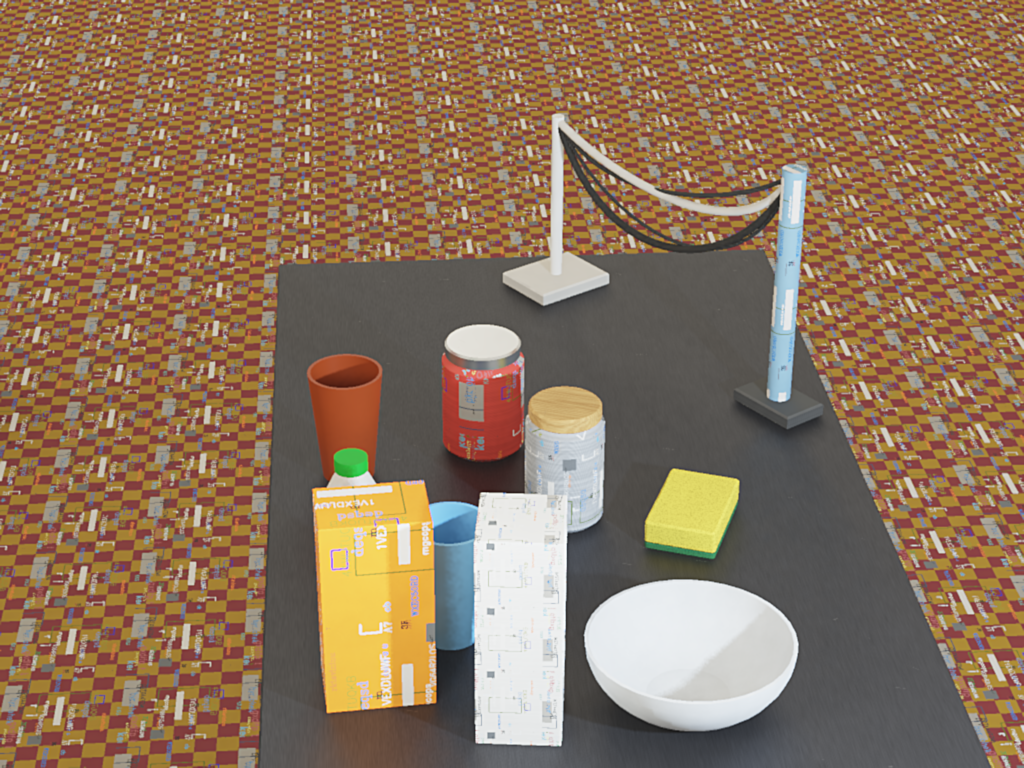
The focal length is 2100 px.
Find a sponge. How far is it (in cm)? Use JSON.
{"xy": [691, 514], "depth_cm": 197.8}
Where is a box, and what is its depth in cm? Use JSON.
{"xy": [375, 595], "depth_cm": 170.8}
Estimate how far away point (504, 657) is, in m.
1.679
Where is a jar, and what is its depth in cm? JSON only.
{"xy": [483, 393], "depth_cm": 207.5}
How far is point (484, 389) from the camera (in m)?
2.073
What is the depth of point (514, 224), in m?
4.278
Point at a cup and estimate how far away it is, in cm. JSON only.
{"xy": [345, 406], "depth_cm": 202.6}
